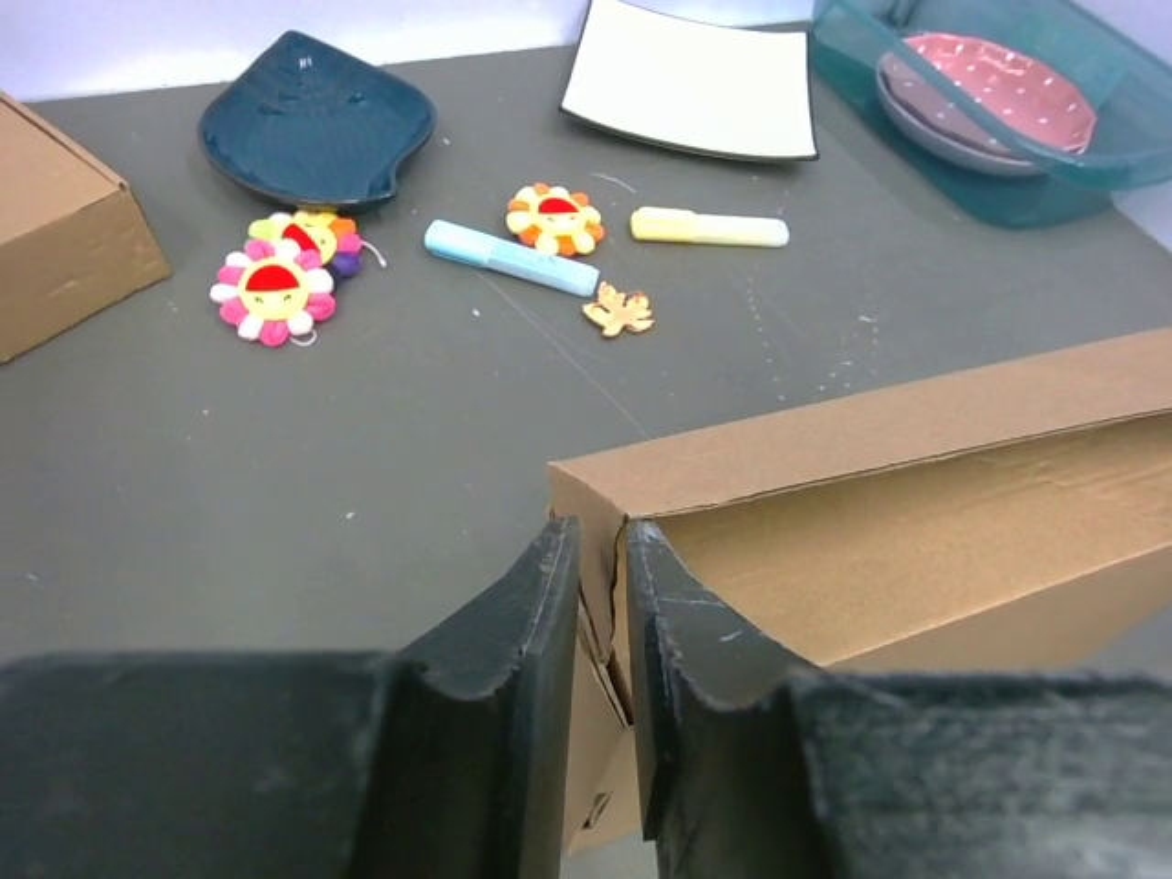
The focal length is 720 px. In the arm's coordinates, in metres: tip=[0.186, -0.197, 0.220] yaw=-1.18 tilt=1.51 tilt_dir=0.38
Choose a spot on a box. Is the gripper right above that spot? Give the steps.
Box: pixel (79, 248)
Going straight down, the gripper lands at: (596, 543)
Error right in the picture ≈ -0.272 m
Error up in the picture ≈ 0.244 m
Picture right, in the arm's axes = (cos(yaw), sin(yaw)) = (cos(-1.18), sin(-1.18)) = (0.381, -0.925)
Picture up, in the arm's axes = (-sin(yaw), cos(yaw)) = (0.925, 0.381)
Move = error right × picture right + error up × picture up = -0.272 × (0.381, -0.925) + 0.244 × (0.925, 0.381) = (0.122, 0.345) m
New position = tip + move = (0.186, -0.197) + (0.122, 0.345) = (0.308, 0.148) m
Distance to move = √(0.122² + 0.345²) = 0.366 m
Lined up (within 0.02 m)? 0.366 ≥ 0.02, so no
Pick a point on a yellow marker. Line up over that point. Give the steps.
Yellow marker: pixel (652, 224)
Going straight down, the gripper lands at: (596, 543)
Error right in the picture ≈ 0.062 m
Error up in the picture ≈ 0.357 m
Picture right, in the arm's axes = (cos(yaw), sin(yaw)) = (cos(-1.18), sin(-1.18)) = (0.381, -0.925)
Picture up, in the arm's axes = (-sin(yaw), cos(yaw)) = (0.925, 0.381)
Move = error right × picture right + error up × picture up = 0.062 × (0.381, -0.925) + 0.357 × (0.925, 0.381) = (0.354, 0.079) m
New position = tip + move = (0.186, -0.197) + (0.354, 0.079) = (0.540, -0.118) m
Distance to move = √(0.354² + 0.079²) = 0.363 m
Lined up already (within 0.02 m)? 0.363 ≥ 0.02, so no
